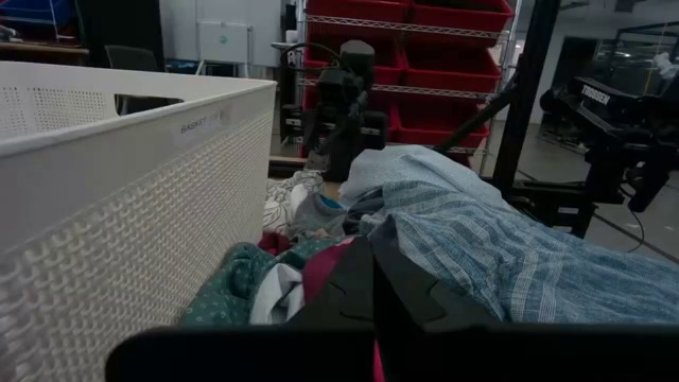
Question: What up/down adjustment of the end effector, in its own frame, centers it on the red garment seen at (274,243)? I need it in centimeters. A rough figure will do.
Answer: 13 centimeters down.

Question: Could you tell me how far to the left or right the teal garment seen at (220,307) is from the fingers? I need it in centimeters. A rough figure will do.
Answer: 8 centimeters left.

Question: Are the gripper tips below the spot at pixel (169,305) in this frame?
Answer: No.

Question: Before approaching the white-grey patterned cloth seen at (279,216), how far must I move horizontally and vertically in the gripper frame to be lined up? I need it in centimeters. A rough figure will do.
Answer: 9 centimeters left, 13 centimeters down.

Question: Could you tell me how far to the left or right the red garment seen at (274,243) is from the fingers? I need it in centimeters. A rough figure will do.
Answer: 9 centimeters left.

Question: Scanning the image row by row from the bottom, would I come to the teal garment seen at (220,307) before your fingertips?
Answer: Yes.

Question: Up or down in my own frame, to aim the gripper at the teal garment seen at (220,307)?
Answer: Down.

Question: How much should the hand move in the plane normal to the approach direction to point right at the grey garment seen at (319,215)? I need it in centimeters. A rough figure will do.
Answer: 4 centimeters left, 12 centimeters down.

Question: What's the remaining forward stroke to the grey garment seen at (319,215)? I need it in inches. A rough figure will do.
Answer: About 12 inches.

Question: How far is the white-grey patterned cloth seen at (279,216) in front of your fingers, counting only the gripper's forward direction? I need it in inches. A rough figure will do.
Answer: About 12 inches.

